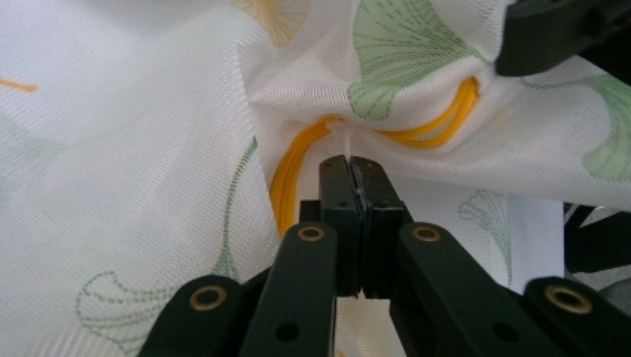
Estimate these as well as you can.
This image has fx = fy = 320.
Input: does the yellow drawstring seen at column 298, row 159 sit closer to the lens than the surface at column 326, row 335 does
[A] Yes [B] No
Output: B
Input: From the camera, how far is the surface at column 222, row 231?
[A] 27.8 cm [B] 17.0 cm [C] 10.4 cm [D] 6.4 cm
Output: C
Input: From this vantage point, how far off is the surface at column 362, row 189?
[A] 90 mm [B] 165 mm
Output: A
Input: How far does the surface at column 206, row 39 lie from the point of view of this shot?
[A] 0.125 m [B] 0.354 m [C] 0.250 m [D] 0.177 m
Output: A
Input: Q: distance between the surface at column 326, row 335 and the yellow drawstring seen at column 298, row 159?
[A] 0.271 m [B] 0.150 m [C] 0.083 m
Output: C
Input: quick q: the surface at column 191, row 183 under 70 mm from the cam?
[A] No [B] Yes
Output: A
